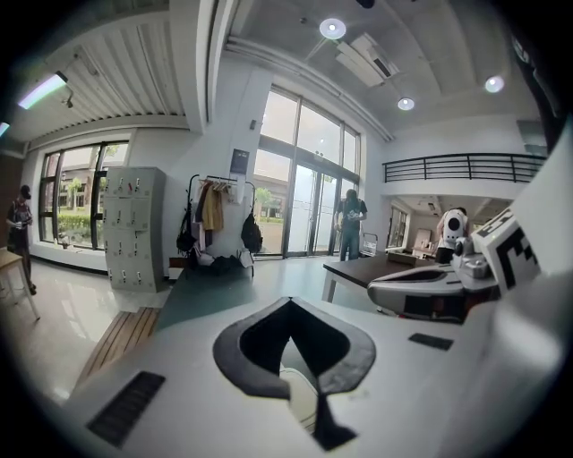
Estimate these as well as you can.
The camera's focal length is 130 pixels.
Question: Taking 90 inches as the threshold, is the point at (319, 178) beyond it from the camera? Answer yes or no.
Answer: yes

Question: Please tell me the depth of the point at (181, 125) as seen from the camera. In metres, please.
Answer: 1.584

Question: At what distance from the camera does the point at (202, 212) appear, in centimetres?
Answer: 168.4

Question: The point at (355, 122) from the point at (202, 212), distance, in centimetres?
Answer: 504.4

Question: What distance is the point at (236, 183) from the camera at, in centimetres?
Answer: 213.4

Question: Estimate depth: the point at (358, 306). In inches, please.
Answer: 59.3

